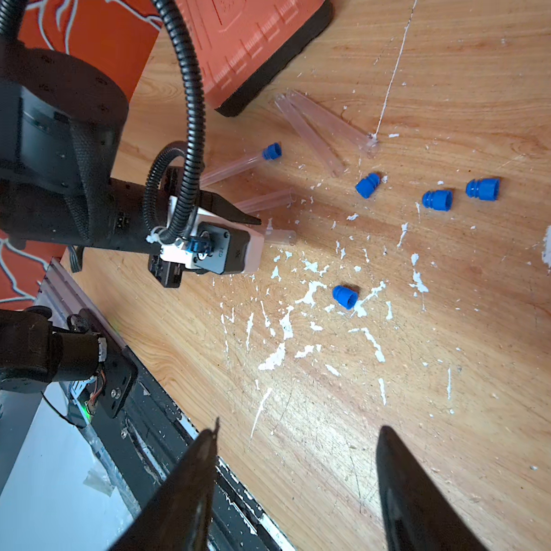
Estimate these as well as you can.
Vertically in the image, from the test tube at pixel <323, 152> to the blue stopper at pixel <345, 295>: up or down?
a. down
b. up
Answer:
a.
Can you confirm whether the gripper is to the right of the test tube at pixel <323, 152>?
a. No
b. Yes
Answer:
a.
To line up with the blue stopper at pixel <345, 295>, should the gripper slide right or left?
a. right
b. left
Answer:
a.
